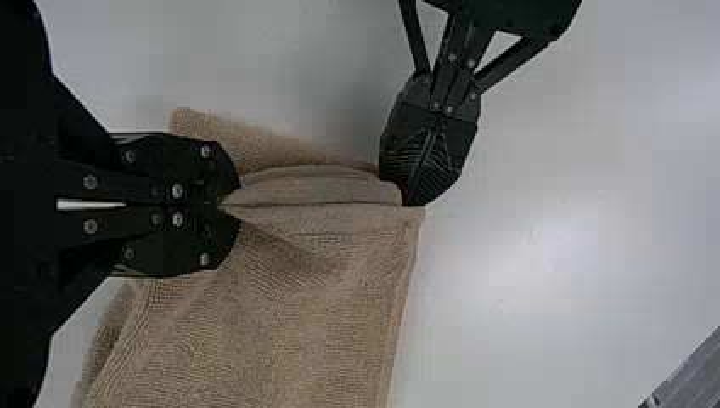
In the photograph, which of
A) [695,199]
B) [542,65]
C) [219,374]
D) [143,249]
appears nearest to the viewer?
[143,249]

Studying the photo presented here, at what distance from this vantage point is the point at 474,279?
0.319 m

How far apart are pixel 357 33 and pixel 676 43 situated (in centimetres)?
32.9

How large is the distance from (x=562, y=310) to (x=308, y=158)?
0.282 meters

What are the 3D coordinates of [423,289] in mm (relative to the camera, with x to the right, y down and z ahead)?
(48, 72, 305)

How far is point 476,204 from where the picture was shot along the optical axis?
313 millimetres

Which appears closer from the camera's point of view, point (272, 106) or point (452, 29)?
point (452, 29)

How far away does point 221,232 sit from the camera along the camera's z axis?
0.186 meters

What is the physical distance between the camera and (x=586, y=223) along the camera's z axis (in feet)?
1.153

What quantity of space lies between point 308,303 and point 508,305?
190 mm

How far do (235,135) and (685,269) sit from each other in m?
0.477

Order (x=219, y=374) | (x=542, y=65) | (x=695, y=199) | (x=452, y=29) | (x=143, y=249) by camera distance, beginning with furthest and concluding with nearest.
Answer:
(x=695, y=199), (x=542, y=65), (x=219, y=374), (x=452, y=29), (x=143, y=249)

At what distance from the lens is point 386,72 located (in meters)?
0.277

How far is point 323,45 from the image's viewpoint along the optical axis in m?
0.261

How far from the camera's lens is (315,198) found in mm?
211

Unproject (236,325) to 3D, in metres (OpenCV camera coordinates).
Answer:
(-0.085, 0.081, 0.242)

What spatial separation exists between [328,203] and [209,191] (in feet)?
0.213

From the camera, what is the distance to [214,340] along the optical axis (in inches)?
9.45

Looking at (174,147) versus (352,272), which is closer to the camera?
(174,147)

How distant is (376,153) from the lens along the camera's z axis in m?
0.282

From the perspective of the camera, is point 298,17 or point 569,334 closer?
point 298,17

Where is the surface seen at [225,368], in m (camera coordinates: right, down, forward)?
(-0.093, 0.110, 0.243)

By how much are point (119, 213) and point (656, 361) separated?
0.512 meters
